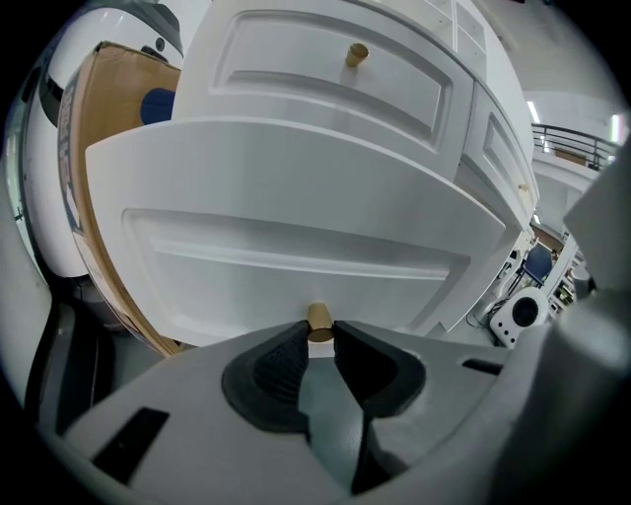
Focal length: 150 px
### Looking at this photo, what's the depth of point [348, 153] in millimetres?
I'd estimate 82 millimeters.

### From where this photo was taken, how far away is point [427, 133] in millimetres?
The camera is 135 millimeters from point [427, 133].

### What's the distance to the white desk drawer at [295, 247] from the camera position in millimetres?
Maybe 108 millimeters.

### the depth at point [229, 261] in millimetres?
It's 106 millimeters away.

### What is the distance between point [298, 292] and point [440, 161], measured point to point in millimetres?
roughly 250 millimeters

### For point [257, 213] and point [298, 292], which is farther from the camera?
Point [298, 292] is more distant.

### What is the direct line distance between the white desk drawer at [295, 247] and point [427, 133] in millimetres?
Just about 219 millimeters.

